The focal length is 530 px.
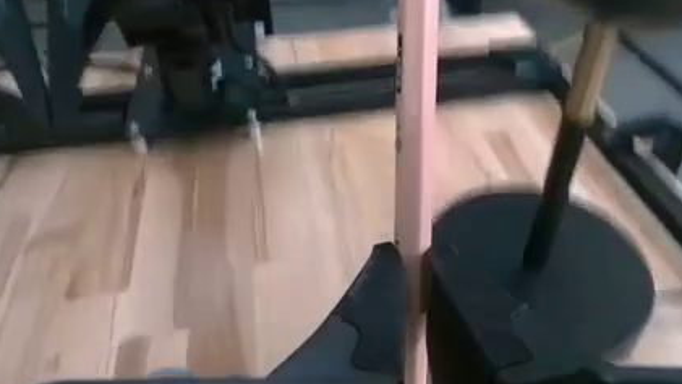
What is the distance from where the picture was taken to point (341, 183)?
1.460 ft

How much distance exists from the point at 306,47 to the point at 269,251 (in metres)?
0.33

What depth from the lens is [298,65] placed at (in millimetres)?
595

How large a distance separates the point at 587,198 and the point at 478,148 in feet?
0.34

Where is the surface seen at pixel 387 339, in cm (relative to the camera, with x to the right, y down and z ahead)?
(0.6, 1.9, 6.7)

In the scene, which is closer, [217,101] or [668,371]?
[668,371]

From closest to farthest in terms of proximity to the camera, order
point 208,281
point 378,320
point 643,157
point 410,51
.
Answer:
point 378,320 < point 410,51 < point 208,281 < point 643,157

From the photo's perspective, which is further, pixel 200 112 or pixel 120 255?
pixel 200 112

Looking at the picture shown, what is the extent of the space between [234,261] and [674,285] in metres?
0.31

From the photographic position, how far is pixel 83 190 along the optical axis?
1.476ft

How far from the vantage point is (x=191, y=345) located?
1.097 feet

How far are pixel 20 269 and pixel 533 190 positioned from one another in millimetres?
390

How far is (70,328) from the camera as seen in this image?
1.144ft

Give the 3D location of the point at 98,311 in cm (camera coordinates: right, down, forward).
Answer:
(-16.1, 7.9, 35.7)

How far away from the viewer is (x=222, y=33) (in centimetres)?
45.6

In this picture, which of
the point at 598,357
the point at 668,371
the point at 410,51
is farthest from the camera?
the point at 598,357

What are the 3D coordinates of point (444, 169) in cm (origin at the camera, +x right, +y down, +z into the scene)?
(9.0, -2.0, 45.3)

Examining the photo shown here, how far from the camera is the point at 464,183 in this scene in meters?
0.44

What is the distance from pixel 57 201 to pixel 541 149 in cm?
41.8

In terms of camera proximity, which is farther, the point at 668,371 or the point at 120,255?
the point at 120,255

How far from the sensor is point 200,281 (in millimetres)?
373

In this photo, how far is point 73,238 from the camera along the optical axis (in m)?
0.41

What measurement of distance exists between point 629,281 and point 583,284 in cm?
3.1
